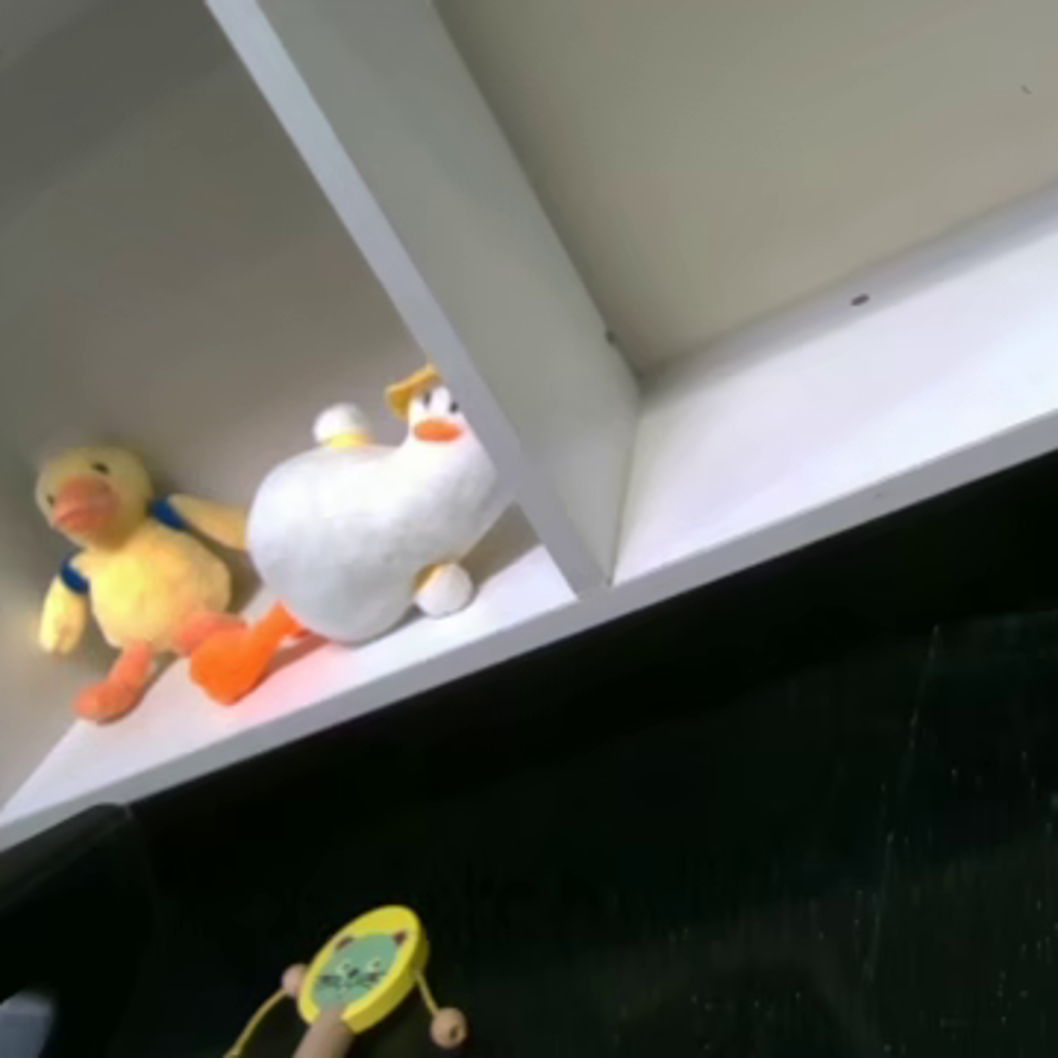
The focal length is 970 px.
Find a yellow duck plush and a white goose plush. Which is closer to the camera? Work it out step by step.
Yellow duck plush: at (148, 574), depth ≈ 47.4 cm
White goose plush: at (368, 512), depth ≈ 35.2 cm
Depths: 35.2 < 47.4
Closer: white goose plush
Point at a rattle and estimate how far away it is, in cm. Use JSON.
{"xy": [362, 974], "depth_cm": 35.2}
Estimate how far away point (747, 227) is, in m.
0.458
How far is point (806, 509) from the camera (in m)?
0.304
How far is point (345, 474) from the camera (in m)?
0.359
